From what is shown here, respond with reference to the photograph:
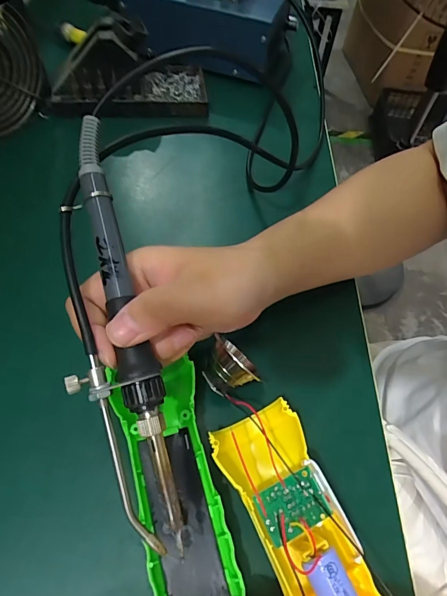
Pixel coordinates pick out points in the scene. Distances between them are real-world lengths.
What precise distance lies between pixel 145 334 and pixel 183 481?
0.331 ft

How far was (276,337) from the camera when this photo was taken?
0.28 m

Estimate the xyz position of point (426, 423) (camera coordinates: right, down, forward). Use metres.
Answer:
(0.160, 0.099, 0.296)

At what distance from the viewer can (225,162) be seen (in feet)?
1.19

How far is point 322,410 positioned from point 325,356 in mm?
40

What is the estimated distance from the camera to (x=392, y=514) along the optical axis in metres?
0.22

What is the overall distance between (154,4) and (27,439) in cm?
47.4

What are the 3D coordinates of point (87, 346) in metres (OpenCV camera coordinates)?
(-0.063, 0.023, 0.174)

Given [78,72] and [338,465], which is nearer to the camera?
[338,465]

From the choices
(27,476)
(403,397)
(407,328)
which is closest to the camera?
(27,476)

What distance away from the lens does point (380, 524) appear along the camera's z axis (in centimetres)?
21.7

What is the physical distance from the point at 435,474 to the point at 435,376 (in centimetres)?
10.8

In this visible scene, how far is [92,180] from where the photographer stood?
0.614ft

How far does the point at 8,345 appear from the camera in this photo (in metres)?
0.25

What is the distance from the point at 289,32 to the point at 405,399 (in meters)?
0.46

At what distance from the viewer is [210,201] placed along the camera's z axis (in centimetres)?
35.8

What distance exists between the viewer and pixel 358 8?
165.8 cm

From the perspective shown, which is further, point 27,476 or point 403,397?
point 403,397

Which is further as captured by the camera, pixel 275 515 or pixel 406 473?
pixel 406 473

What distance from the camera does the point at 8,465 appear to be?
21.9 centimetres

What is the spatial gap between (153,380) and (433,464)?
0.20 metres

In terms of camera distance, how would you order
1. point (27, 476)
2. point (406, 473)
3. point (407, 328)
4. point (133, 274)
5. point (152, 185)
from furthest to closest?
point (407, 328) → point (152, 185) → point (406, 473) → point (27, 476) → point (133, 274)

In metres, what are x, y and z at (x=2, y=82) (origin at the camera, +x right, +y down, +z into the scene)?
(-0.201, -0.196, 0.343)
